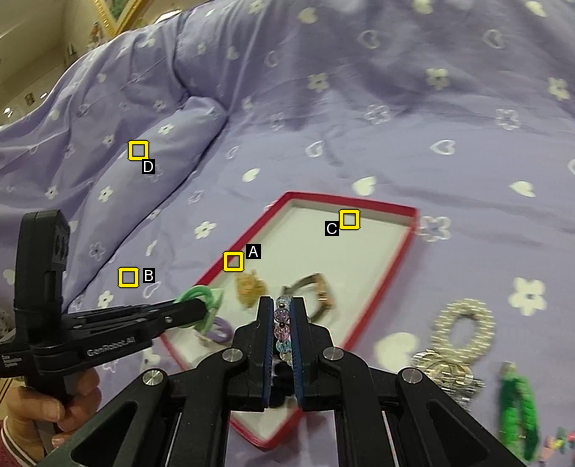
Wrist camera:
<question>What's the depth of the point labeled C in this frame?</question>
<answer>Approx. 343 mm</answer>
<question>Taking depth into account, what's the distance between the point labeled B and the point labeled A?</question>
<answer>Approx. 255 mm</answer>
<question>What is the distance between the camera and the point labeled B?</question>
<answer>Approx. 437 mm</answer>
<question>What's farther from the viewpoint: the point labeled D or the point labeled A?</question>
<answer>The point labeled D</answer>
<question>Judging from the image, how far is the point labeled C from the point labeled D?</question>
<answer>Approx. 580 mm</answer>
